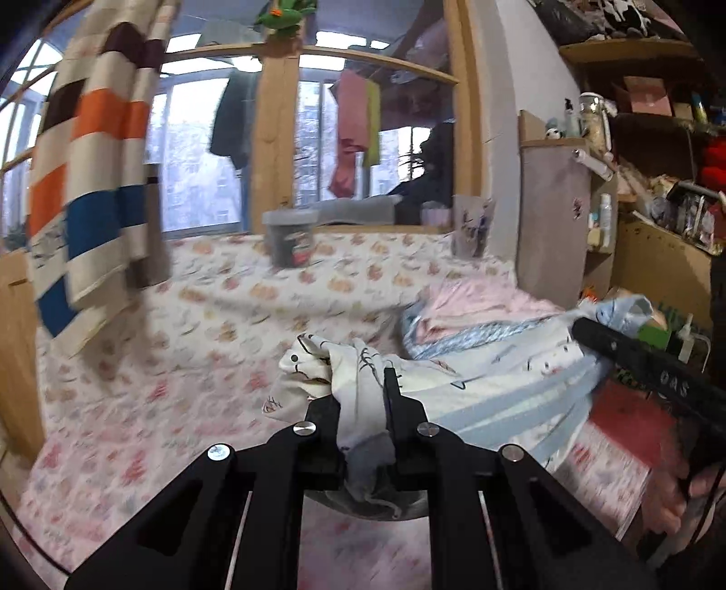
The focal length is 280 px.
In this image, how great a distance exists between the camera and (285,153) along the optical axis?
0.535m

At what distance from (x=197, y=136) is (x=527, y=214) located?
101.8cm

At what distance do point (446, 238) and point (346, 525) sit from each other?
2.193 ft

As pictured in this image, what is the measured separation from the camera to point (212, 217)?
0.794m

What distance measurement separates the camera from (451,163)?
0.740 metres

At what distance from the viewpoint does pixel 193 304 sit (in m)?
0.411

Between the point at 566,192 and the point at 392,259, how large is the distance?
0.454 m

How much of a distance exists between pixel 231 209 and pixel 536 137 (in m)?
0.943

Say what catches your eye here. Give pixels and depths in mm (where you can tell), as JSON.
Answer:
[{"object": "pants", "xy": [477, 386], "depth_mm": 127}, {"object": "dark jar", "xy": [291, 241], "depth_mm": 479}, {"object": "floral bed sheet", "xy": [204, 318], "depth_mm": 423}, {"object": "striped curtain", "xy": [91, 182]}]

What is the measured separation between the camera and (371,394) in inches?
4.17

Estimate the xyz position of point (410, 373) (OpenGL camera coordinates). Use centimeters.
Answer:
(2.4, -3.5, -13.4)

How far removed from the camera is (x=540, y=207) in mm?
564

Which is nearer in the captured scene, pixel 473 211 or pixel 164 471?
pixel 164 471

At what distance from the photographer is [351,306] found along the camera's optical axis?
48.9cm

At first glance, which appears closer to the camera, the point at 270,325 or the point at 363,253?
the point at 270,325

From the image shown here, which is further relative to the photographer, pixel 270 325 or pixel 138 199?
pixel 270 325

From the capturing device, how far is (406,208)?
2.779 feet

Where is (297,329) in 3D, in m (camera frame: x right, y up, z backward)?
(-0.115, -0.048, -0.492)
